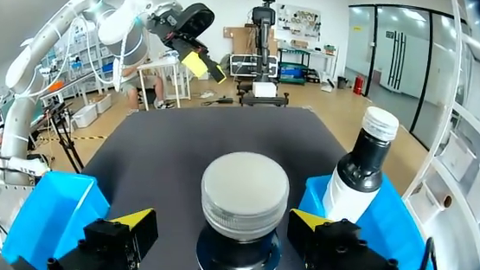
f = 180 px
To be horizontally centred in the photo, the bottle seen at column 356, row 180 would need to move left.
The side of the image the bottle must move toward to reach the cap seen at column 245, row 186 is the left.
the bottle is the destination; in depth from the camera, the cap seen at column 245, row 186 goes farther
